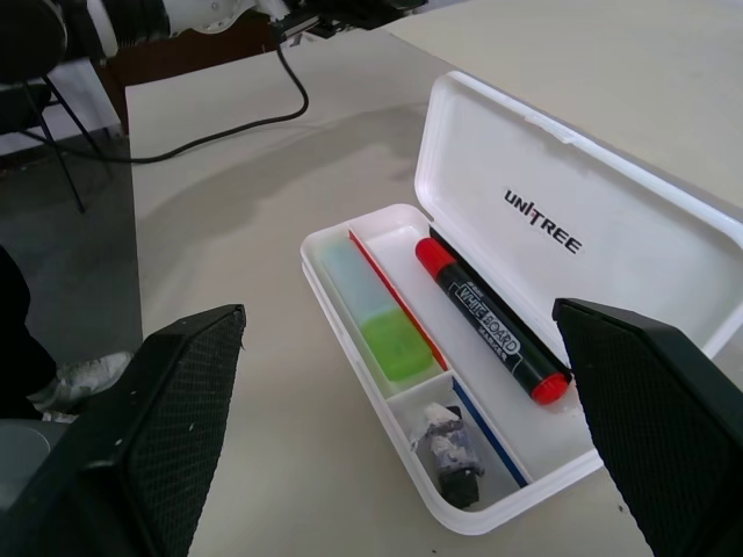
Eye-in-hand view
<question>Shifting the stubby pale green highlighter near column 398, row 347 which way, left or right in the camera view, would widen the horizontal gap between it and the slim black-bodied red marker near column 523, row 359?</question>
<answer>Left</answer>
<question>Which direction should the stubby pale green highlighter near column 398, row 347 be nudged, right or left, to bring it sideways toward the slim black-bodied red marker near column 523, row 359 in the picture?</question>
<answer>Right</answer>
